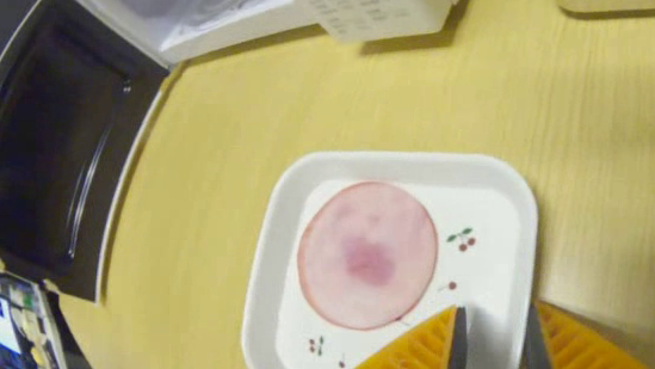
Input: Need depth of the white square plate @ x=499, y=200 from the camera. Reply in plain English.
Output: The camera sees the white square plate @ x=499, y=200 at a depth of 15.4 cm.
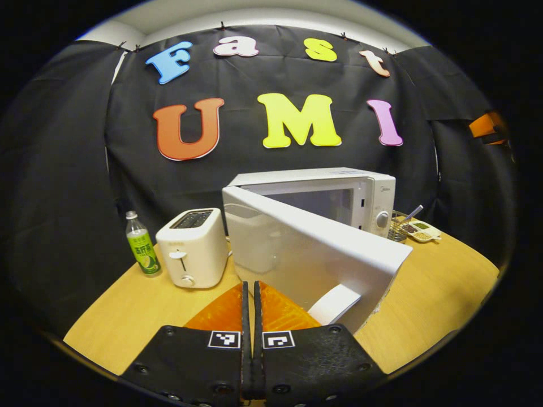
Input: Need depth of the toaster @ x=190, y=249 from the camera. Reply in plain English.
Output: The camera sees the toaster @ x=190, y=249 at a depth of 31.3 cm.
